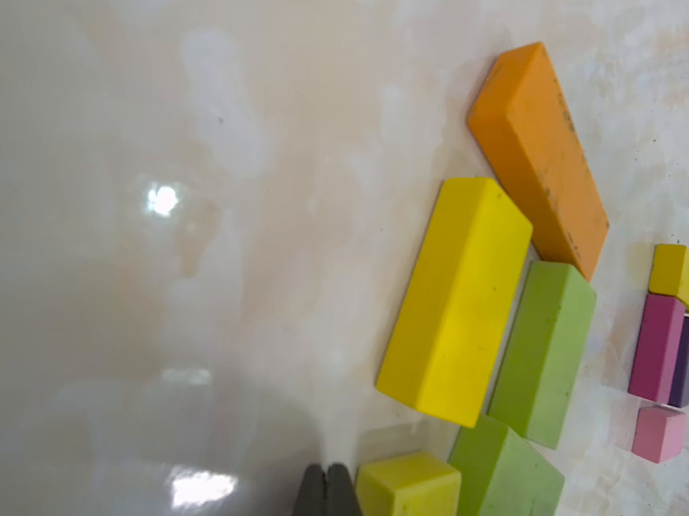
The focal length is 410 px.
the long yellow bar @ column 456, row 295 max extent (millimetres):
59
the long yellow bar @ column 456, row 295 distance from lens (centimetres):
10.2
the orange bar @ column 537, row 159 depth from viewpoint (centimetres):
12.2
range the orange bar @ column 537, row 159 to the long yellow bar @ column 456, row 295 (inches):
2.1
